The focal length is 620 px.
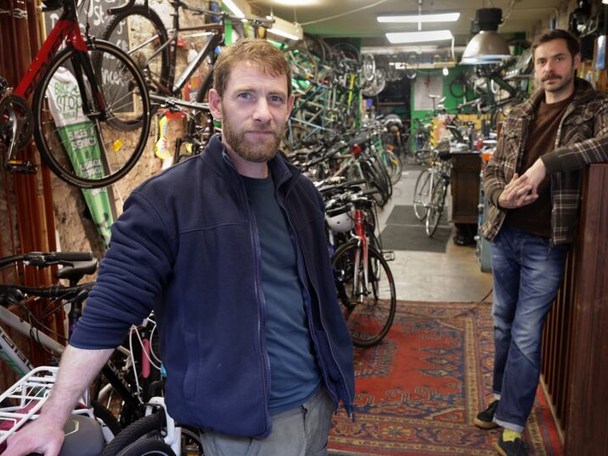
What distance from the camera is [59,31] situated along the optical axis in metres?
2.56

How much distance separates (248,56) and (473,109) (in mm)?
14960

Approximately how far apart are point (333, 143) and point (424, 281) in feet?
7.06

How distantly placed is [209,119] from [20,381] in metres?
2.39

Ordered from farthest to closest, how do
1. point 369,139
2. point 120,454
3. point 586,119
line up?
point 369,139
point 586,119
point 120,454

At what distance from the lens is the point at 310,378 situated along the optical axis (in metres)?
1.49

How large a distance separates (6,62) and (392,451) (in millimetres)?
2380

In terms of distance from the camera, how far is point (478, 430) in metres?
3.06

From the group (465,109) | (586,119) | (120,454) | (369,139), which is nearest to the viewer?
(120,454)

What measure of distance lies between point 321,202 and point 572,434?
1.50 m

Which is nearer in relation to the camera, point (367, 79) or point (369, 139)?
point (369, 139)

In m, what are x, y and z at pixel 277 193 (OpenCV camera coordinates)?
(-0.06, -0.08, 1.53)

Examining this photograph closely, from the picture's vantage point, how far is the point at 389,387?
3.58 meters

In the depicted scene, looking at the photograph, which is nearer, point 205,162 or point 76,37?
point 205,162

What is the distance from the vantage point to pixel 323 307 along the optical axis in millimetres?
1597

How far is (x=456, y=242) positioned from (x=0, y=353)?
5.81 metres

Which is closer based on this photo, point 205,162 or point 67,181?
point 205,162

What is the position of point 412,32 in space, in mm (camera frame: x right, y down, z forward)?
(1752, -3159, 10048)

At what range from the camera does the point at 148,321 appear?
102 inches

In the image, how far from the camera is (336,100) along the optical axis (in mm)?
11368

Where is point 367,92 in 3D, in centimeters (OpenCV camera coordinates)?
(149, -318, 1466)

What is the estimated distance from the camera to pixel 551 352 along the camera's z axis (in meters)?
3.21

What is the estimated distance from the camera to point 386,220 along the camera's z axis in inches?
343
